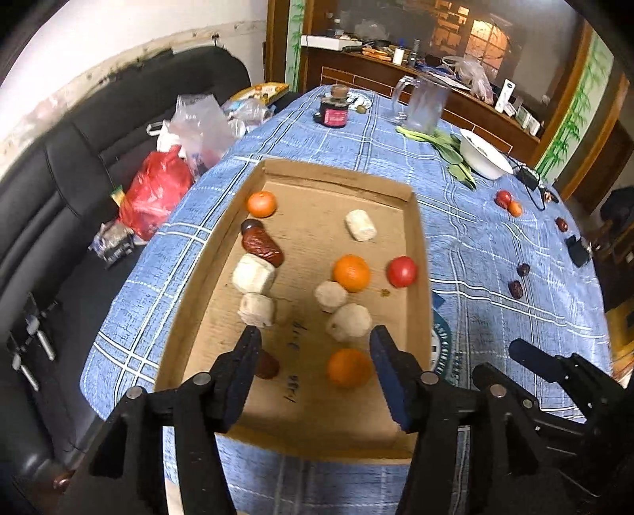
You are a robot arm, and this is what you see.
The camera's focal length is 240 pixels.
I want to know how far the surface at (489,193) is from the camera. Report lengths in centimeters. 38.3 cm.
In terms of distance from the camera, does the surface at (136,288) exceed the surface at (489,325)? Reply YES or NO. NO.
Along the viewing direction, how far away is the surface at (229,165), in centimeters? 32.3 cm.
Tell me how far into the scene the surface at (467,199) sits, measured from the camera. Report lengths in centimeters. 35.6 cm.
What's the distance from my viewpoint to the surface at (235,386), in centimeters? 7.7 cm.
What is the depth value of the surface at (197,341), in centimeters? 19.2 cm.
